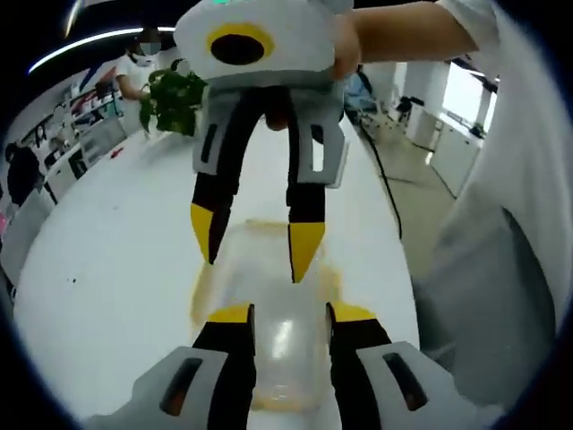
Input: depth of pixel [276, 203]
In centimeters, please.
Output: 33.5 centimetres
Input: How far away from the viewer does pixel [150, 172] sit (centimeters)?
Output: 41.8 centimetres
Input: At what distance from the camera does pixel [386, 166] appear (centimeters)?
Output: 212.8 centimetres
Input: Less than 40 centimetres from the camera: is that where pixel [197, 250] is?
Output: yep
